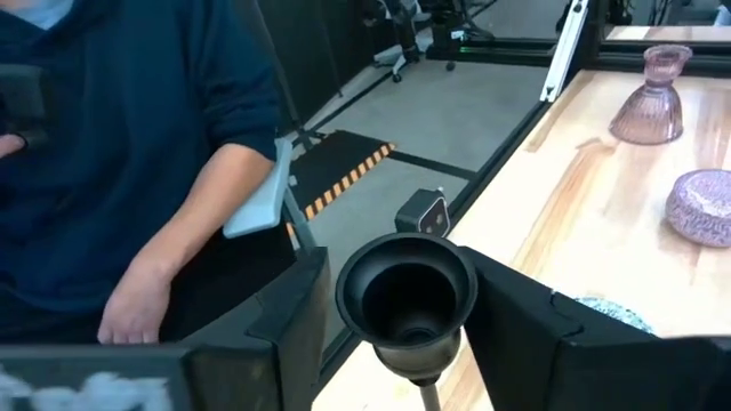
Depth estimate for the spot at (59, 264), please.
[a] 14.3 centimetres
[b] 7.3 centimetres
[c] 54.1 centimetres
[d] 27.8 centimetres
c
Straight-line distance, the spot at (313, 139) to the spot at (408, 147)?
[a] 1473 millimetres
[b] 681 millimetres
b
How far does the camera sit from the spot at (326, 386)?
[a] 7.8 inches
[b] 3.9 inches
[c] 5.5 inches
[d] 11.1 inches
d
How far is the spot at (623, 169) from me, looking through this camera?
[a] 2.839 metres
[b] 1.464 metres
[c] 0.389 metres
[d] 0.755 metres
c
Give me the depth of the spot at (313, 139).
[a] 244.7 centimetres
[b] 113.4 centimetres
a
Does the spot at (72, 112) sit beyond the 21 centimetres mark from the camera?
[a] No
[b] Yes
b
